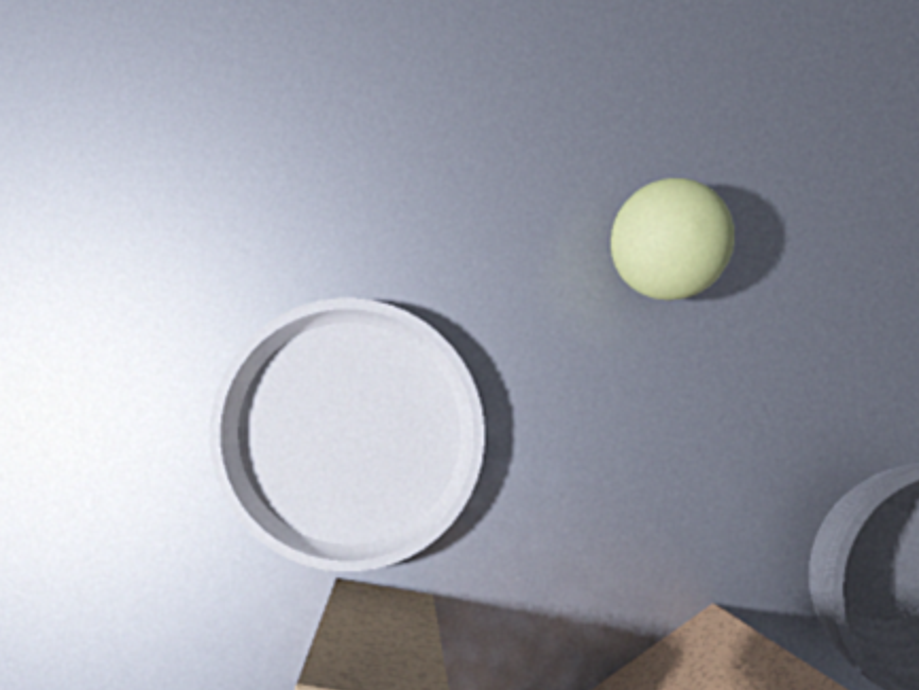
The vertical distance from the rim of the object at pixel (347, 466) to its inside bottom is 14 millimeters.
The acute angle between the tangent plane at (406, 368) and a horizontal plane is 0°.
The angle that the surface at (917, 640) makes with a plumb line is 41°.
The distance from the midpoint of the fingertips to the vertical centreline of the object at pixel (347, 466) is 57 millimeters.
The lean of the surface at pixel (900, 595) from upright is 90°.
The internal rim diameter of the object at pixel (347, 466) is 91 millimeters.
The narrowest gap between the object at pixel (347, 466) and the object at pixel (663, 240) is 66 millimeters.
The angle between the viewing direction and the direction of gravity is 6°.
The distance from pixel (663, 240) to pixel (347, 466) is 139 millimeters.
